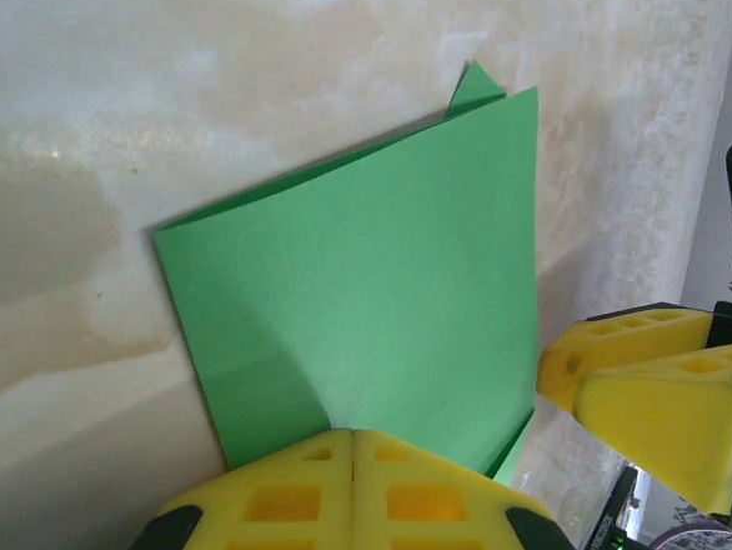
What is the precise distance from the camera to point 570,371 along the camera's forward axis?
0.164 m

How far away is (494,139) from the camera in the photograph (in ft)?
0.379

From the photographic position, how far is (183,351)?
0.065 m

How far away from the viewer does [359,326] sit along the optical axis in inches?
3.60

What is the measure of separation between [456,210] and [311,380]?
50 mm

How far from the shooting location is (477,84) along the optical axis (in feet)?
0.361

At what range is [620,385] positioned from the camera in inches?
5.18

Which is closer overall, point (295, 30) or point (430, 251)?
point (295, 30)

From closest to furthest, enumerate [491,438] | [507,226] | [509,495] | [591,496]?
[509,495] → [507,226] → [491,438] → [591,496]

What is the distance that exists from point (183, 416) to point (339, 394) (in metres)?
0.032

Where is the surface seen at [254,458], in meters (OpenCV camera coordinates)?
(-0.018, 0.029, 0.078)

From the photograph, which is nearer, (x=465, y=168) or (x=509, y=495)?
(x=509, y=495)

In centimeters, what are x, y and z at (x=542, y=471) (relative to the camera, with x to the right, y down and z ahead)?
(8.1, 9.0, 22.6)

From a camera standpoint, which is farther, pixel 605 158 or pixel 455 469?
pixel 605 158

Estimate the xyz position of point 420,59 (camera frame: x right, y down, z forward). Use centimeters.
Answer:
(1.0, -4.1, 9.3)

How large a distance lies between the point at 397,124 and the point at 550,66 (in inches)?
2.94

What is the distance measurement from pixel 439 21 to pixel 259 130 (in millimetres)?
49

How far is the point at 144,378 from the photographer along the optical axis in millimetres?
61

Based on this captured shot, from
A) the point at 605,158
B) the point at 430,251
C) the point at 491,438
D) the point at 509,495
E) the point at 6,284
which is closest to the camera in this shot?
the point at 6,284

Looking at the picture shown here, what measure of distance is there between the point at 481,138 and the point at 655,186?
0.241 m

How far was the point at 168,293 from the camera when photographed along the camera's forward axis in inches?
2.43

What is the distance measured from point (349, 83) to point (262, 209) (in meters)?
0.027

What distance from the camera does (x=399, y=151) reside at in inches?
3.56
